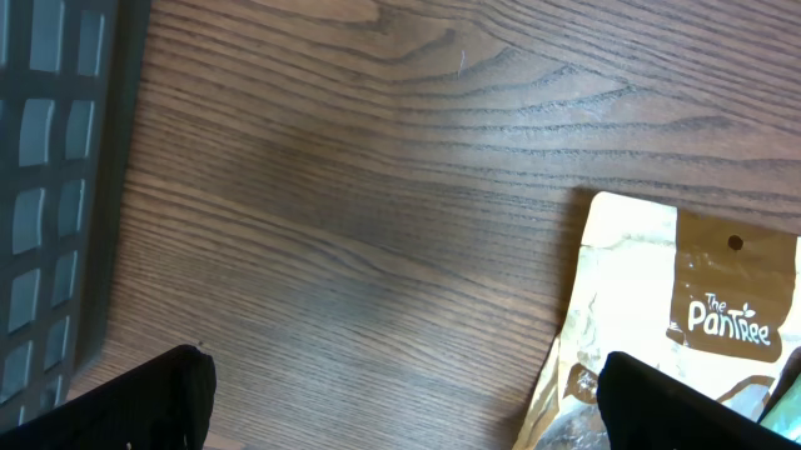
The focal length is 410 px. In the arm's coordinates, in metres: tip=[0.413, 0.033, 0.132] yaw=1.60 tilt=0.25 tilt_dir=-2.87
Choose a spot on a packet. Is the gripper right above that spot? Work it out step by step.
Packet: at (685, 301)
Spot straight below the gripper: (415, 233)
Error right in the image: about 0.128 m
Error up in the image: about -0.021 m
Image right, in the arm's axes = (cos(yaw), sin(yaw)) = (cos(1.60), sin(1.60)) = (-0.029, 1.000)
Image up, in the arm's axes = (-sin(yaw), cos(yaw)) = (-1.000, -0.029)
Move = error right * image right + error up * image up = 0.128 * (-0.029, 1.000) + (-0.021) * (-1.000, -0.029) = (0.017, 0.129) m
Target = tip + move = (0.413, 0.033) + (0.017, 0.129) = (0.430, 0.162) m
Distance to move = sqrt(0.017^2 + 0.129^2) = 0.130 m
Lined up (within 0.02 m)? 0.130 >= 0.02, so no
